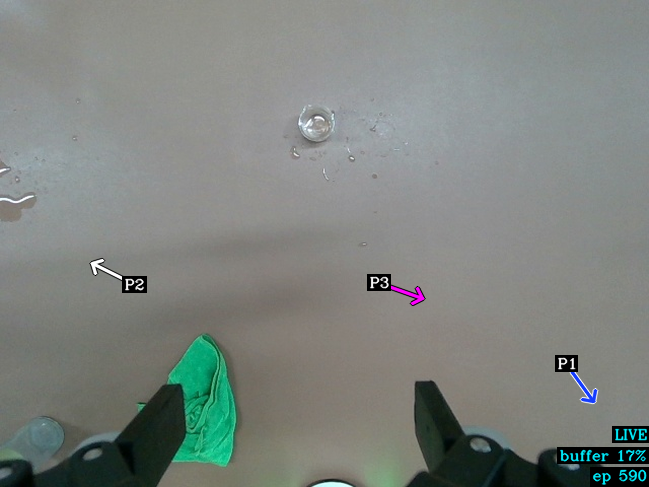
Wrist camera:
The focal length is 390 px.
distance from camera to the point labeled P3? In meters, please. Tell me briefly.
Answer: About 0.656 m.
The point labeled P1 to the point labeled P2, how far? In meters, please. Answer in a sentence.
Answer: I get 0.897 m.
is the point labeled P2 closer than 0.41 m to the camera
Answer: no
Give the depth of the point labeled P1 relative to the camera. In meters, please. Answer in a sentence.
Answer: I'd say 0.682 m.
